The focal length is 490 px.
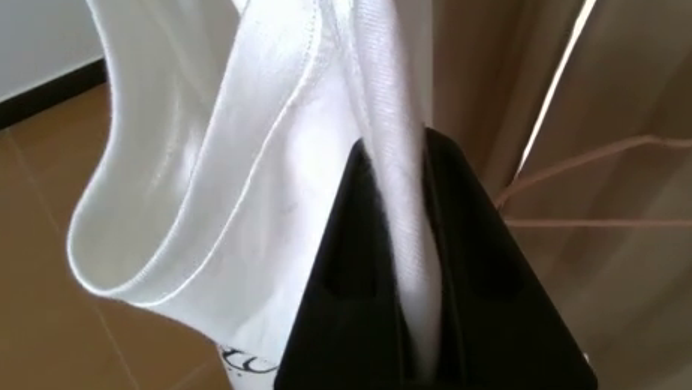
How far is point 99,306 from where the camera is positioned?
127.3 centimetres

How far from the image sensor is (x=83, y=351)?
1.215 metres

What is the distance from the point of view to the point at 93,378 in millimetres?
1183

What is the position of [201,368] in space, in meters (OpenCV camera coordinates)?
(-0.347, 0.416, 1.200)

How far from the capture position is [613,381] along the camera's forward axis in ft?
3.273

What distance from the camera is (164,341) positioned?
123.5 centimetres

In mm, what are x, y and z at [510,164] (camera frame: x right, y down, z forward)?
(294, -55, 852)

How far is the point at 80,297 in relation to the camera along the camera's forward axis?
1.282 metres

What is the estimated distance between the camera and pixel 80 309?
127.3 cm

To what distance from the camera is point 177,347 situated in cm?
122.8

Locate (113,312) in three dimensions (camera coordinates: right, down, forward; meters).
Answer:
(-0.592, 0.299, 1.268)

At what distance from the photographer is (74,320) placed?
1255 millimetres
